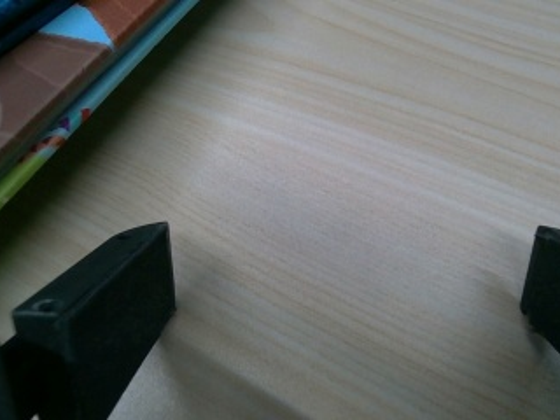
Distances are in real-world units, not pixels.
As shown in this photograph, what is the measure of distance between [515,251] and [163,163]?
10.5 centimetres

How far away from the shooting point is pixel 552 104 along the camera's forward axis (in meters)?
0.121

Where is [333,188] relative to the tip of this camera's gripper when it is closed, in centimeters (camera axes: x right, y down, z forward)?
(-0.2, -1.3, 0.1)

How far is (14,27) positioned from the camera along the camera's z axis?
3.87 inches

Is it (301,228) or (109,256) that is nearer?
(109,256)

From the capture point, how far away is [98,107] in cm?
13.4

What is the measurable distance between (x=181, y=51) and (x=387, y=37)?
0.078m

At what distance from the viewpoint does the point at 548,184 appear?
0.353 ft

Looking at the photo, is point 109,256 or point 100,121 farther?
point 100,121

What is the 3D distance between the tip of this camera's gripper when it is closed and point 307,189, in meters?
0.016

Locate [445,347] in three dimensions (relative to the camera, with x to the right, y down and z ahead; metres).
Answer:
(0.040, 0.033, 0.089)

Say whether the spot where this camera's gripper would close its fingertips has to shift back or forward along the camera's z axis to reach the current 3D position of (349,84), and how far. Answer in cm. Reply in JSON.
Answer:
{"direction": "forward", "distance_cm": 2.0}

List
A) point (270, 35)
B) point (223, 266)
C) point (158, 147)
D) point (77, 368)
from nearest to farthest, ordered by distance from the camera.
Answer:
1. point (77, 368)
2. point (223, 266)
3. point (158, 147)
4. point (270, 35)

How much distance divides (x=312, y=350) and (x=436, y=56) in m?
0.112

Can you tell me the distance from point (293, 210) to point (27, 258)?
0.074m

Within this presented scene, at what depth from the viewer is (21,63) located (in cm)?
9.6

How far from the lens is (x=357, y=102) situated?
0.418ft

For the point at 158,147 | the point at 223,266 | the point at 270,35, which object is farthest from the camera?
the point at 270,35

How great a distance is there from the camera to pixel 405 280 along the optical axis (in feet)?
0.319

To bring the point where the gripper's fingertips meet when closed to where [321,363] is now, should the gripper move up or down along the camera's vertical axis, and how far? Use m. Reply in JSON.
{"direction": "down", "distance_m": 0.030}

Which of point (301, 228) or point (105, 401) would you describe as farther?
point (301, 228)

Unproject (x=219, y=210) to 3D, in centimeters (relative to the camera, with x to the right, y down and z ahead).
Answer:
(-1.7, 0.0, 11.1)

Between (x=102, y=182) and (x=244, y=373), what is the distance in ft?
0.233

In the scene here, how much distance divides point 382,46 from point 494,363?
0.112 metres

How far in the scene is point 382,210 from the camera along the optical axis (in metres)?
0.108

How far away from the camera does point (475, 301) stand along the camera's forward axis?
0.093m

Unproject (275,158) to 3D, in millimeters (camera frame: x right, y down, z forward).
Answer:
(-1, -16, 119)
